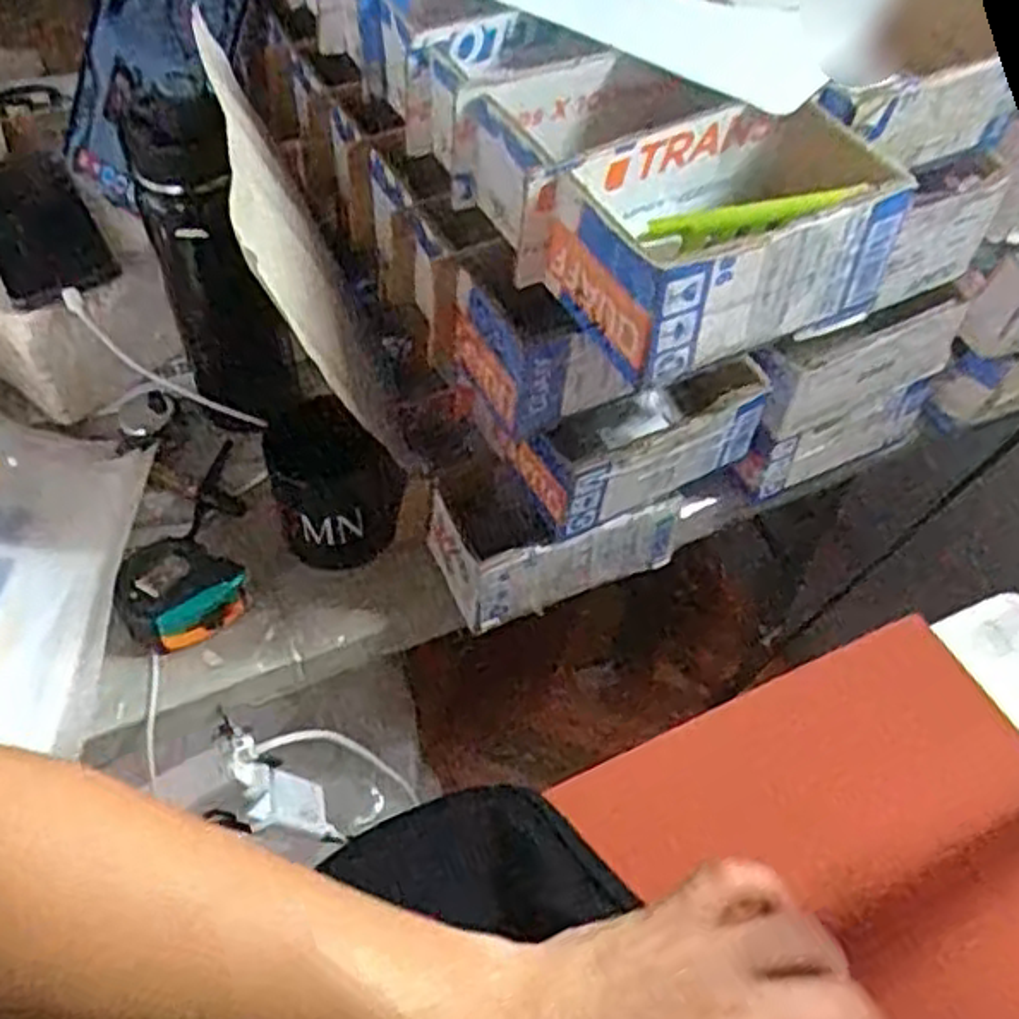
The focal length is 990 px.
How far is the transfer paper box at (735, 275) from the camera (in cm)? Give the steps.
Edges: (553, 295), (912, 174)
Real span ≈ 18.8 cm
Span in pixels = √((912 - 553)² + (295 - 174)²) = 379 px
Depth = focal length · real span / span in pixels = 990 · 18.8 / 379 = 49.1 cm
